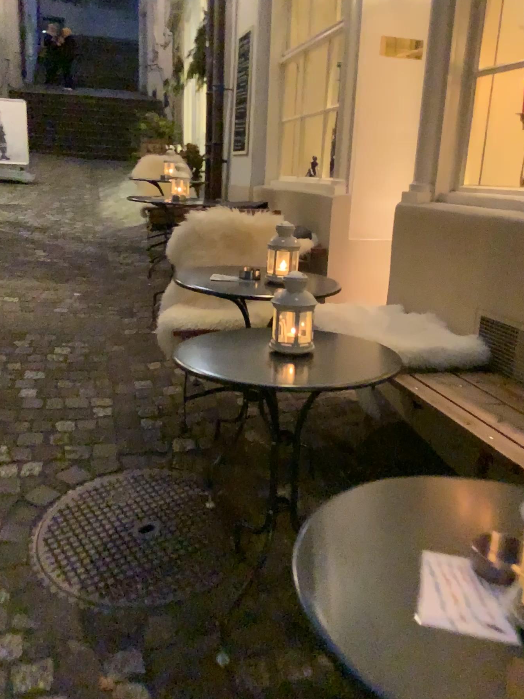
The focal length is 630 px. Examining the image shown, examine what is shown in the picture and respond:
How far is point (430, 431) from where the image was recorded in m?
2.48

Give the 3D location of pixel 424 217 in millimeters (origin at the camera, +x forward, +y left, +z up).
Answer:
(2536, -659, 535)

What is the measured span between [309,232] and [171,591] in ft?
8.48

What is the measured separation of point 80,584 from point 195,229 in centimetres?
157

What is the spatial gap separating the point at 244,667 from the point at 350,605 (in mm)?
984

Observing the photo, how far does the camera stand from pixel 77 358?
3.26 meters

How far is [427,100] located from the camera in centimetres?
259

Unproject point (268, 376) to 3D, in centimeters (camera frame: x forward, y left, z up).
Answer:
(142, -2, -6)

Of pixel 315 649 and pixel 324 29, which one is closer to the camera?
pixel 315 649

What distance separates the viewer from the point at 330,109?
14.1ft

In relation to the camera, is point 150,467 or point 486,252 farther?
point 150,467

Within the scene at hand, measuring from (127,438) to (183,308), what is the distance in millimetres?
584

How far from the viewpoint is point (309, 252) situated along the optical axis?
12.3 feet

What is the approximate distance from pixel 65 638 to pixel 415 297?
1.84 m

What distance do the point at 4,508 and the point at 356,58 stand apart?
281cm

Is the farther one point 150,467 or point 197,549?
point 150,467

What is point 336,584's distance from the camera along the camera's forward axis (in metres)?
0.77

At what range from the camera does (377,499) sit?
0.98 m

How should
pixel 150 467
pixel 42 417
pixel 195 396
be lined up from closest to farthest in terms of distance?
1. pixel 150 467
2. pixel 42 417
3. pixel 195 396

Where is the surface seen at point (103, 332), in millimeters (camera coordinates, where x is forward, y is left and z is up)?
(3666, 927, 101)

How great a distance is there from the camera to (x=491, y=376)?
212 cm

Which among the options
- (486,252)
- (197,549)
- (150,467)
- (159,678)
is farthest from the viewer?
(150,467)

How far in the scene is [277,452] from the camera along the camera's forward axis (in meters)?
2.22
